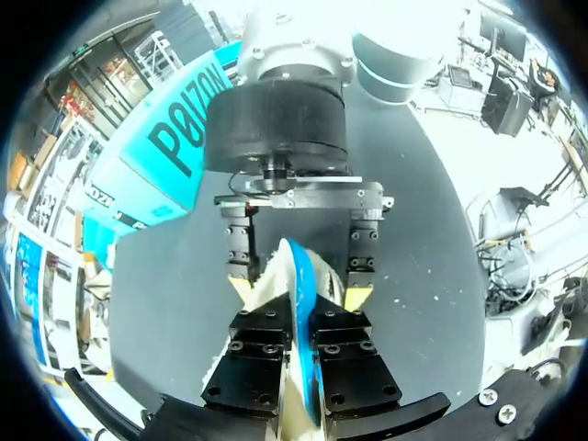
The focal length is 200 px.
(1) Which sits closer to the camera, the spot at <334, 243> or the spot at <408, 136>, in this frame?
Solution: the spot at <334, 243>
(2) Relative to the camera, is the spot at <190, 98> nearer than the spot at <264, 269>? Write 1 for yes and 0 for no.
Solution: 0
(3) The spot at <336, 245> — depth?
Solution: roughly 0.195 meters
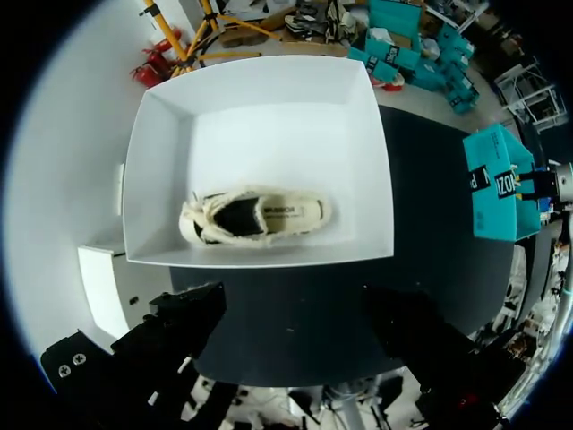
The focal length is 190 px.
(4) Which sits closer to the camera, the spot at <217, 192> or the spot at <136, 231>, in this frame?
Solution: the spot at <136, 231>
(5) Relative to the camera, is the spot at <427, 112> nearer than the spot at <250, 68>? Write 1 for yes and 0 for no.
Solution: 0
(6) The spot at <443, 142> — depth?
Solution: roughly 0.344 meters
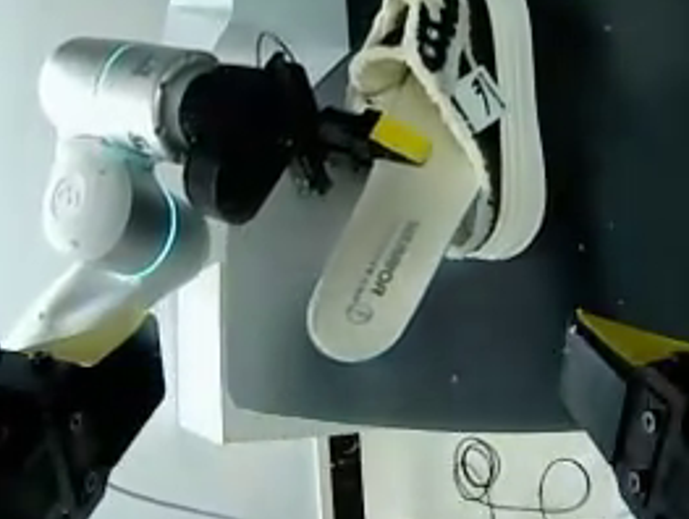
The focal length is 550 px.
(7) Which sits closer to the camera, the spot at <216, 384> or the spot at <66, 45>, in this frame?
Solution: the spot at <66, 45>
(8) Relative to the camera, is the spot at <512, 499> nearer than the spot at <423, 114>? Write 1 for yes and 0 for no.
Solution: 0
(9) The spot at <480, 53> — depth?
Solution: roughly 0.331 meters
